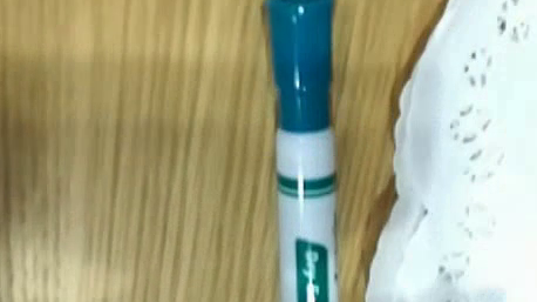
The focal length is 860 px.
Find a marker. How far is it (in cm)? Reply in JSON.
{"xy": [301, 9], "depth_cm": 20.8}
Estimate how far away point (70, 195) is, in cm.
23.3
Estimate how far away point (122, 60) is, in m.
0.219
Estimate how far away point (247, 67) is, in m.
0.229
